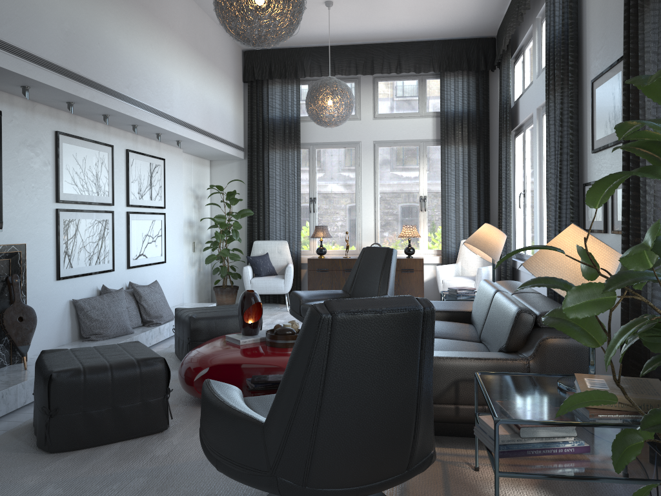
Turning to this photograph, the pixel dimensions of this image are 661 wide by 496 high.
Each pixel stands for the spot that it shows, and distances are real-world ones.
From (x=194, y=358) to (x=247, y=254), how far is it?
4.23 metres

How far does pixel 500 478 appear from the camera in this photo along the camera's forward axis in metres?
2.29

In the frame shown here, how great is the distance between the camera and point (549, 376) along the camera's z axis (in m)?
2.30

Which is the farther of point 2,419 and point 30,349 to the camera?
point 30,349

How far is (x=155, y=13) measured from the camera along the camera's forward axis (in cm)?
495

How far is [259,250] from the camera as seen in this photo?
284 inches

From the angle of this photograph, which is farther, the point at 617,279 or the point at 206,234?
the point at 206,234

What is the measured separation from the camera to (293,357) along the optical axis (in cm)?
161

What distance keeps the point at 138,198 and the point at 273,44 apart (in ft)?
8.92

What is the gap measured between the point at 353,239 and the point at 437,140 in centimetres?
165

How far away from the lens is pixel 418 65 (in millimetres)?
7109

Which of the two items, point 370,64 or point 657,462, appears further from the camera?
point 370,64

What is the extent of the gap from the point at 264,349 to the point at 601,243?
6.50 ft

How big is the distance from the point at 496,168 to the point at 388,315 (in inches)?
234

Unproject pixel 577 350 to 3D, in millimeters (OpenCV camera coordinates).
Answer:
(1053, 534, 2438)

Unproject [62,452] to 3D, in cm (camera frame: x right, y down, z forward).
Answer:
(-122, 103, 260)

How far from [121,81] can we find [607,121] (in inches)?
134

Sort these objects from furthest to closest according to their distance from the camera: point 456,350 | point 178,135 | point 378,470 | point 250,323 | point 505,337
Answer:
point 178,135 > point 250,323 > point 456,350 > point 505,337 > point 378,470

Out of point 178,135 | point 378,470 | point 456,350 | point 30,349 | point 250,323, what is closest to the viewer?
point 378,470

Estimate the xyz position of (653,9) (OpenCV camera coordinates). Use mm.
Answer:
(1376, -918, 2436)

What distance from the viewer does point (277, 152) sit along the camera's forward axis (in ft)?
24.2

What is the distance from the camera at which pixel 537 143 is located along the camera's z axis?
5.33 meters

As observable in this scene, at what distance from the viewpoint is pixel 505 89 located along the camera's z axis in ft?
21.0
